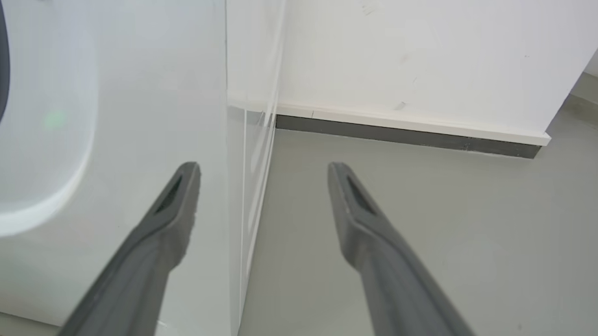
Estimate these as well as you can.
Query: Distance from camera to the white wall @ (429, 21): does it exceed 100 cm?
Result: Nope.
Query: Distance from camera to the dark skirting strip @ (403, 136): does it exceed 40 cm?
Result: Yep.
Query: Distance from camera to the surface at (134, 67): does it exceed 20 cm?
Result: Nope.
